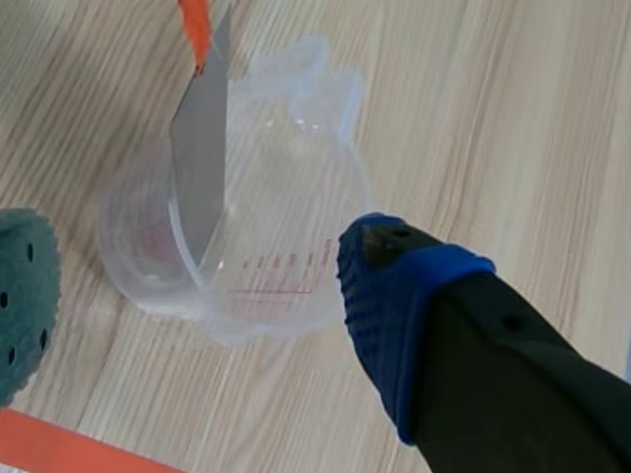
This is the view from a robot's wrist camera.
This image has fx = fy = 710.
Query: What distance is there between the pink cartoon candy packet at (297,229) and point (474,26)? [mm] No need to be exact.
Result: This image doesn't seem to have a pink cartoon candy packet in it.
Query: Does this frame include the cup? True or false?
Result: True.
